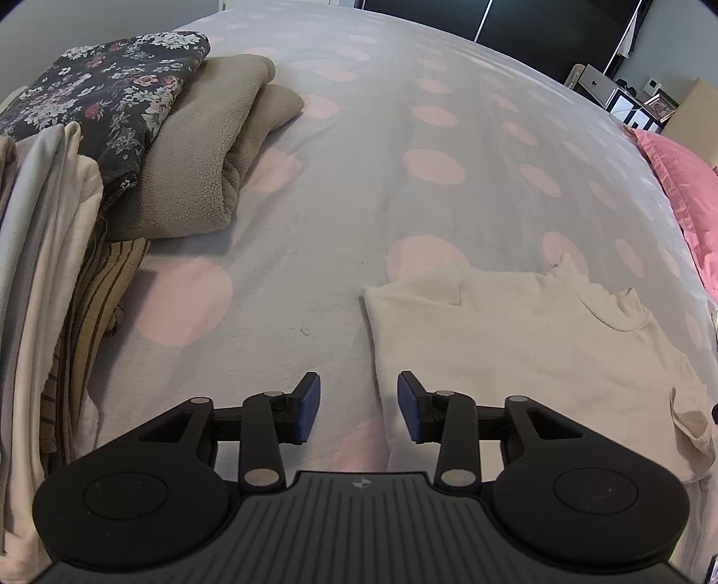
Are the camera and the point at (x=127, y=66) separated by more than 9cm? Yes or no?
Yes
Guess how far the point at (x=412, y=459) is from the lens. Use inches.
6.8in
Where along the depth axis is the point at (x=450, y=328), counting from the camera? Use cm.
23.2cm
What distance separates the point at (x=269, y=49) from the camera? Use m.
0.505m
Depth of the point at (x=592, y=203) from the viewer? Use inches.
16.9in
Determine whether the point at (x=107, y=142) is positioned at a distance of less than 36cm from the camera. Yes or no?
Yes
